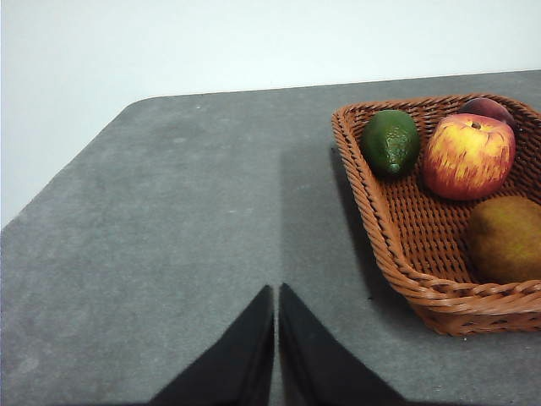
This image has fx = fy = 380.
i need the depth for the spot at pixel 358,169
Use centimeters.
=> 30.7 cm
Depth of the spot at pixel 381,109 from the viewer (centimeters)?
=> 41.9 cm
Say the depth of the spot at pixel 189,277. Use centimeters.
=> 29.7 cm
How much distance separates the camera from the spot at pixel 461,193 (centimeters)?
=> 31.9 cm
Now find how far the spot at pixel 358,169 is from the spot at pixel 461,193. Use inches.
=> 3.5 in
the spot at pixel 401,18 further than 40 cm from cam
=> Yes
